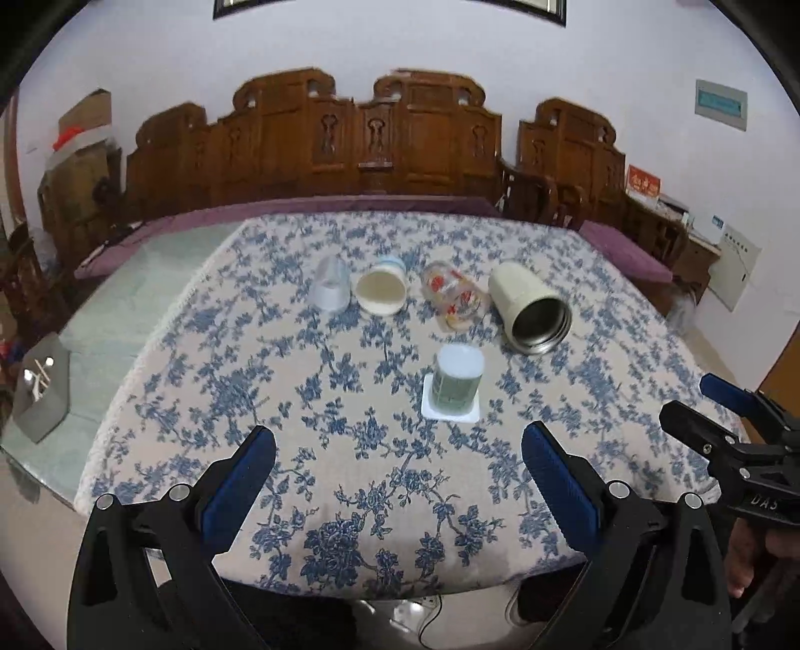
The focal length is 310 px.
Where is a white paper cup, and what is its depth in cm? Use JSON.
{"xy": [381, 290], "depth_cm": 41.9}
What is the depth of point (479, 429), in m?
0.301
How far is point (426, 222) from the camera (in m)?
0.735
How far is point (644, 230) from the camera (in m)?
1.140
